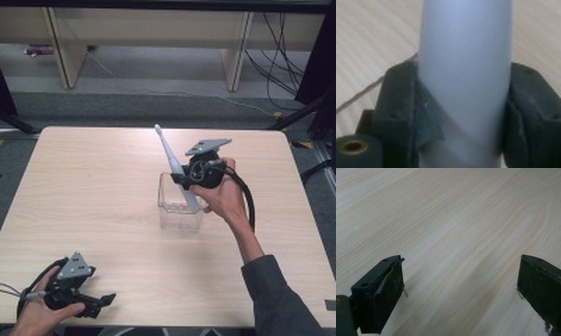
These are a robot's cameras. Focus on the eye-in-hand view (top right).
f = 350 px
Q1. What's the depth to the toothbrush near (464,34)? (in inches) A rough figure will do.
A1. 3in

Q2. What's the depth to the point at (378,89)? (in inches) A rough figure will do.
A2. 11in

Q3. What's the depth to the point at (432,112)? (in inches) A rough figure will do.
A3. 4in

